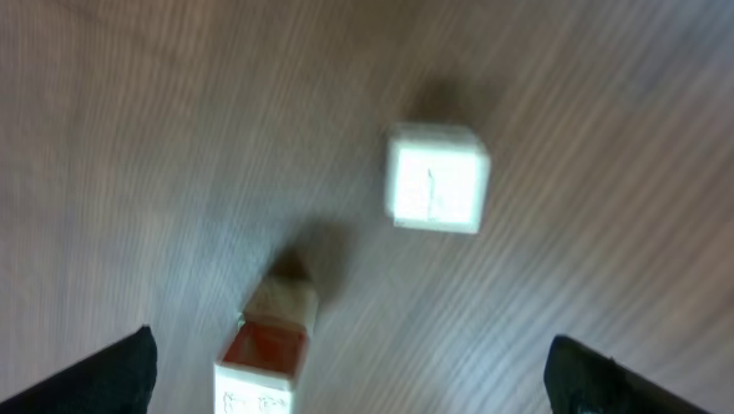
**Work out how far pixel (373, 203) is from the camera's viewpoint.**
approx. 7 inches

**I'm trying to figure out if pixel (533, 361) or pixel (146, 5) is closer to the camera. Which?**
pixel (146, 5)

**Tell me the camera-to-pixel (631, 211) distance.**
approx. 7 inches

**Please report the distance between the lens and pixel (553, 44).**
approx. 6 inches

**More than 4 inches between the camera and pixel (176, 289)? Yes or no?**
yes

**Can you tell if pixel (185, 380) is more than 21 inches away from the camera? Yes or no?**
no

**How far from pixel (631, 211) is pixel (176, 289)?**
approx. 9 inches

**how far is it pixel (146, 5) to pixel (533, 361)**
approx. 9 inches

